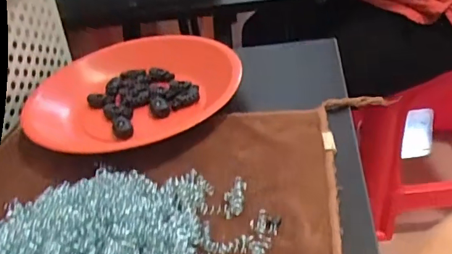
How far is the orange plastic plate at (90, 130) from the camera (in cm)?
44.8
